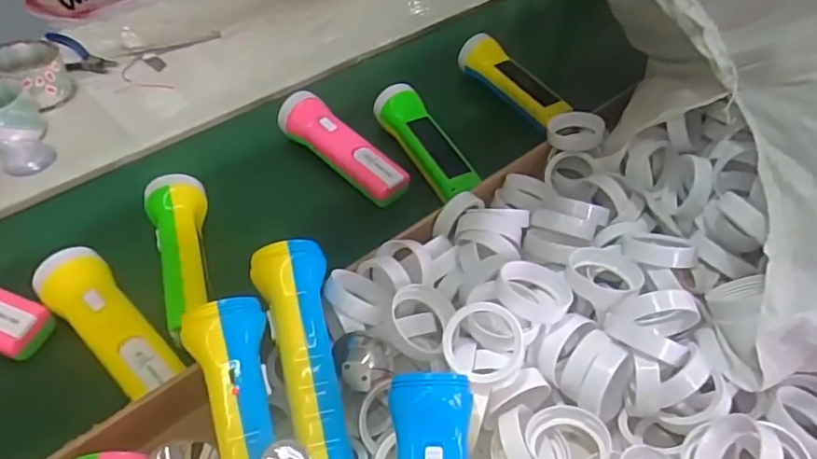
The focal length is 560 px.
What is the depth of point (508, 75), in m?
0.651
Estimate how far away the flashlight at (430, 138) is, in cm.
59.8
